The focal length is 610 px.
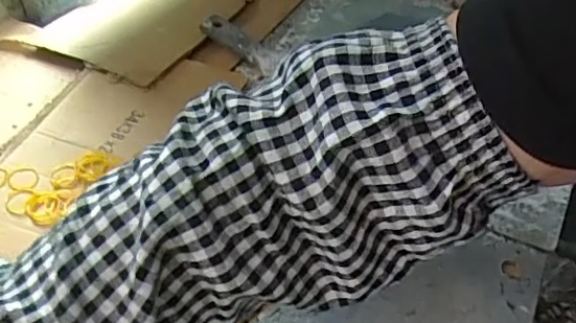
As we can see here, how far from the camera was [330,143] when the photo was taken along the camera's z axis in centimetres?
25.1

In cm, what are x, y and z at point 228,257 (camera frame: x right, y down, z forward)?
(-2.7, 4.4, 27.4)

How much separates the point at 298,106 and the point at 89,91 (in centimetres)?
42.8

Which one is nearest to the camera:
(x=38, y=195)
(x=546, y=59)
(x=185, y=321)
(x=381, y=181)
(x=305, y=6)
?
(x=546, y=59)

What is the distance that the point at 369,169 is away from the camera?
0.260 m

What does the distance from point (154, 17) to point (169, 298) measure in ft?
1.631

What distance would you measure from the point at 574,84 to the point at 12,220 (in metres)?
0.463

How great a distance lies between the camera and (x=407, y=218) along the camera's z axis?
272mm

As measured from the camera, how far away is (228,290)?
0.278 m

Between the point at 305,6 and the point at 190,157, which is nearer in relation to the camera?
the point at 190,157

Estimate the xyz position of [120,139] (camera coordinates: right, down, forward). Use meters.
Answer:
(-0.163, -0.021, 0.591)

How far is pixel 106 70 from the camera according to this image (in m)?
0.653

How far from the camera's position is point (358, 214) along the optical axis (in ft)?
0.902

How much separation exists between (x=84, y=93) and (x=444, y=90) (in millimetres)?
475

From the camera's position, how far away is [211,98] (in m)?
0.295

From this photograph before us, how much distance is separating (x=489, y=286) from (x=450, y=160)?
0.933 ft

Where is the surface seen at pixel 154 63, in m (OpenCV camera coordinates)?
(-0.148, -0.109, 0.670)

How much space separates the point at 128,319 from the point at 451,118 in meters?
0.165

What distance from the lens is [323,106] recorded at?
0.844ft

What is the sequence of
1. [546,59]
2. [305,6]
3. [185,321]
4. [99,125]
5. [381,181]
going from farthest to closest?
[305,6] → [99,125] → [185,321] → [381,181] → [546,59]

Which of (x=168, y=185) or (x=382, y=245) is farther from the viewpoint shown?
(x=382, y=245)

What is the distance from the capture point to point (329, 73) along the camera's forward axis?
26.0cm
